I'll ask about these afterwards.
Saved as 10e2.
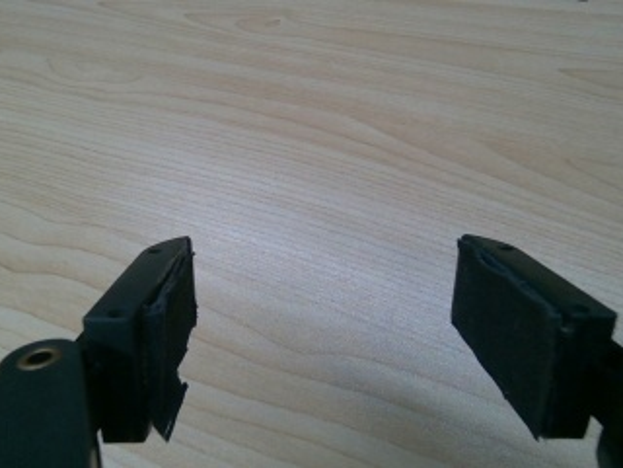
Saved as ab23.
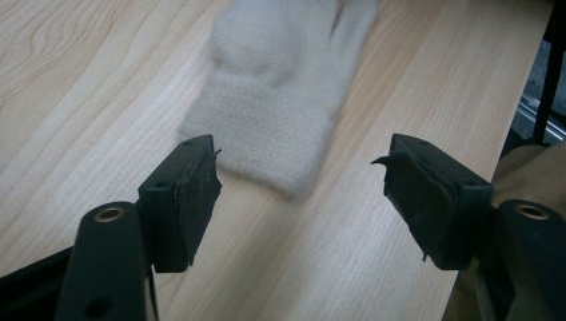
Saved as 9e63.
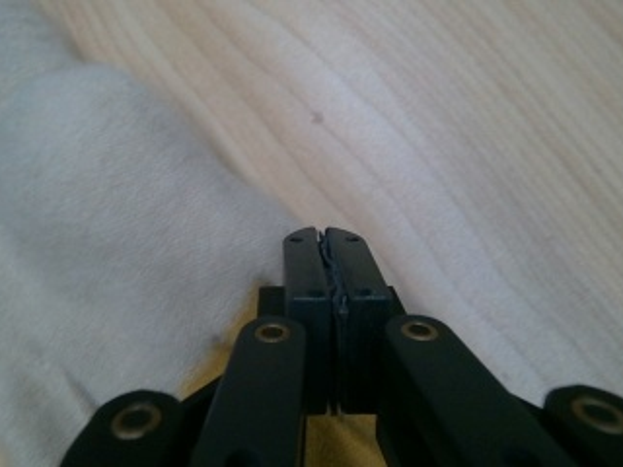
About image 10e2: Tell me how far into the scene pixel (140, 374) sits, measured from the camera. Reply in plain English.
Pixel (140, 374) sits about 6.7 cm away.
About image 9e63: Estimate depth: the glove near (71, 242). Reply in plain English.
The depth is 10.9 cm.
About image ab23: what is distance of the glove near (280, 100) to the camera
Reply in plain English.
That's 16.3 cm.
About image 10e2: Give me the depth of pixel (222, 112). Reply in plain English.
21.7 cm.
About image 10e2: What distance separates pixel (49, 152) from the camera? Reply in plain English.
Maybe 21.5 cm.
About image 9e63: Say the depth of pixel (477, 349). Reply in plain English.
Approximately 11.8 cm.
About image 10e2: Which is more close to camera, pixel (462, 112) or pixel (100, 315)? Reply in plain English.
Pixel (100, 315) is closer to the camera.
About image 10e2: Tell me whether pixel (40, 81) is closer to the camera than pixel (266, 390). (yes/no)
No
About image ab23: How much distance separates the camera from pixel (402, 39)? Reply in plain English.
21.4 cm or so.
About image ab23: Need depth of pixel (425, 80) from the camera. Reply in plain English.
Roughly 20.4 cm from the viewpoint.
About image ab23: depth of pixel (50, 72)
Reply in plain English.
Maybe 16.8 cm.
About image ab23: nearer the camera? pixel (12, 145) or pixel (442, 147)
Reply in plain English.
pixel (12, 145)
